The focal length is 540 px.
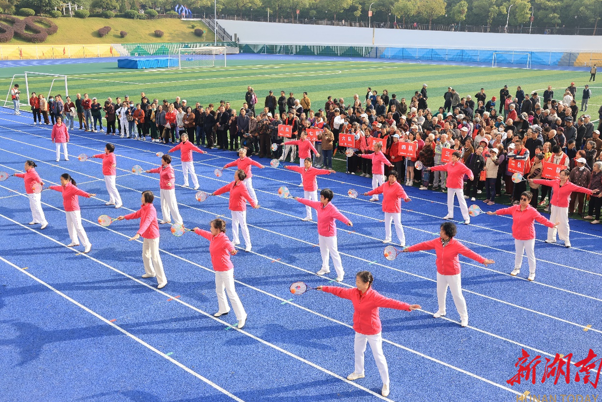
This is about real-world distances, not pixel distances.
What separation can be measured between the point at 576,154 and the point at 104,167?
14.4 m

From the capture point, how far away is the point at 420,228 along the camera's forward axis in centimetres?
1557

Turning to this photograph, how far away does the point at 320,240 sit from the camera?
12133 mm

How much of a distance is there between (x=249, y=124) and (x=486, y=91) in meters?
25.7

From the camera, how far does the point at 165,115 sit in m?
25.6

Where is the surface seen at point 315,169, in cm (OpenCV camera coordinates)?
(39, -88, 1530)

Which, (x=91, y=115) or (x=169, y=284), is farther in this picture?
(x=91, y=115)

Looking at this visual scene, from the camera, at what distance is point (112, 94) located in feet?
131

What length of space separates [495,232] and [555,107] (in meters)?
10.8

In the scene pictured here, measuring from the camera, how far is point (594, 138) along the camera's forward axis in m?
17.6

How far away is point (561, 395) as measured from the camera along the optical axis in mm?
8409

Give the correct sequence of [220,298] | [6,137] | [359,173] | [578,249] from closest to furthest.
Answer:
[220,298]
[578,249]
[359,173]
[6,137]

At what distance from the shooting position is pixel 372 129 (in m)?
21.4

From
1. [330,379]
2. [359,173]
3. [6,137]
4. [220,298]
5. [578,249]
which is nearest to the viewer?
[330,379]

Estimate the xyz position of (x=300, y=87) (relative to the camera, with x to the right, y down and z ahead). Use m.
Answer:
(-0.02, -9.09, 43.71)

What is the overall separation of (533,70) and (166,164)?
182ft

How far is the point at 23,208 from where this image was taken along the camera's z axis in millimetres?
17134

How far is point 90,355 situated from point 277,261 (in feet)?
16.5

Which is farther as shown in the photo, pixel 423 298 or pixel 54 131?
pixel 54 131

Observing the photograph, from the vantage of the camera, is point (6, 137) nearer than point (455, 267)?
No

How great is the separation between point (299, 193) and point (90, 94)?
27233 millimetres

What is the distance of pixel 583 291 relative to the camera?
1180cm

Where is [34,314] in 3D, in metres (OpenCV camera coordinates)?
(-5.28, 2.25, 10.72)
